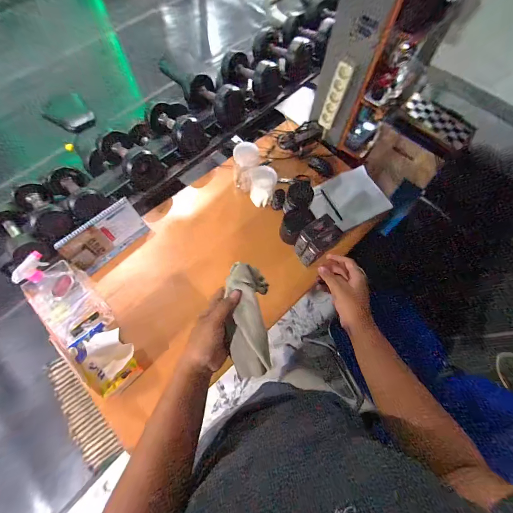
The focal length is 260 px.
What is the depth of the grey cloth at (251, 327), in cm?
44.1
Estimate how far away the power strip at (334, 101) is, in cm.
103.9
